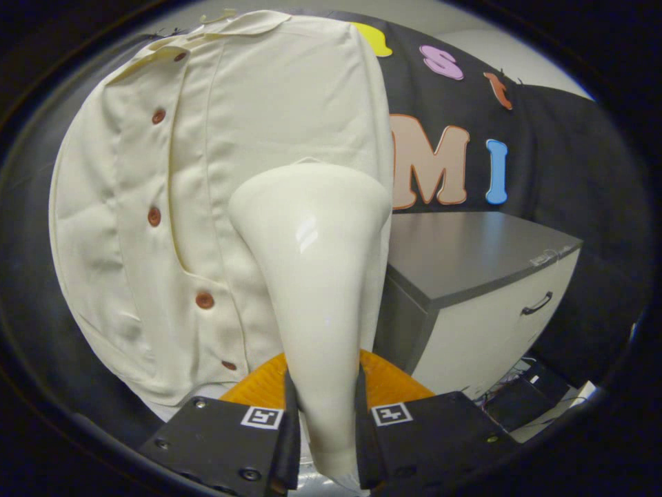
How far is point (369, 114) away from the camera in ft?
0.52

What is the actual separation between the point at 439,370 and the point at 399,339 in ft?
0.31

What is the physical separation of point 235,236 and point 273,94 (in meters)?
0.13

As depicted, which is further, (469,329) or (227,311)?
(469,329)

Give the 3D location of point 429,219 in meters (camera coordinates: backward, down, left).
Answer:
(-0.426, -0.068, -0.201)

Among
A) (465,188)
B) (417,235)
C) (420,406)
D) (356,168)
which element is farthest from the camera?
(465,188)

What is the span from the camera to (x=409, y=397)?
74mm

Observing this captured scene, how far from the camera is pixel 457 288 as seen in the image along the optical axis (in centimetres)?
17.1

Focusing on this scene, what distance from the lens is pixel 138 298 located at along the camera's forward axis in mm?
143

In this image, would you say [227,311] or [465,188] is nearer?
[227,311]

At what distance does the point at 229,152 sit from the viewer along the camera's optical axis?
13.9cm

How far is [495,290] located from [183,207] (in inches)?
11.77

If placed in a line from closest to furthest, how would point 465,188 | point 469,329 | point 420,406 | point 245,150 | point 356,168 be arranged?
point 420,406, point 245,150, point 356,168, point 469,329, point 465,188

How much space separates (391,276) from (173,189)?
21.1 centimetres

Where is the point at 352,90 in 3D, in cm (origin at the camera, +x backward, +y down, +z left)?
(-14.5, -15.3, -1.8)

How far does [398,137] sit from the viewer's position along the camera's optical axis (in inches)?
20.21

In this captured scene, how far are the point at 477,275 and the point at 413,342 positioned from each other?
0.10 meters

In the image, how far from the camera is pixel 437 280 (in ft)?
0.61

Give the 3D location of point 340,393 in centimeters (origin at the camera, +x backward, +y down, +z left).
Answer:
(-9.1, 8.3, -0.5)

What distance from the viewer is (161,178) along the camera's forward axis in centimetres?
13.0

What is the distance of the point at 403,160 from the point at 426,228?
0.29 m

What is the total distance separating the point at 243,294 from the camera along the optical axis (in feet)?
0.53

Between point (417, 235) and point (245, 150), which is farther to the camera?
point (417, 235)
